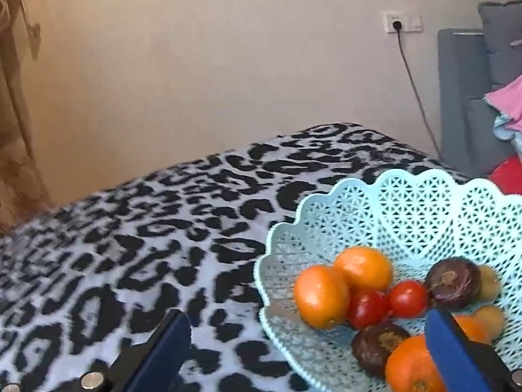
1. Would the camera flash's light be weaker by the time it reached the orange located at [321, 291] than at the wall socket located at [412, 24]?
no
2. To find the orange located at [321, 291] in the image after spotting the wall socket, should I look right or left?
left
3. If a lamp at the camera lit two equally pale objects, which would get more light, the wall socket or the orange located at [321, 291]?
the orange
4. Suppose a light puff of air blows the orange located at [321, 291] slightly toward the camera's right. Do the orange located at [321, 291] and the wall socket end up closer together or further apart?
closer together
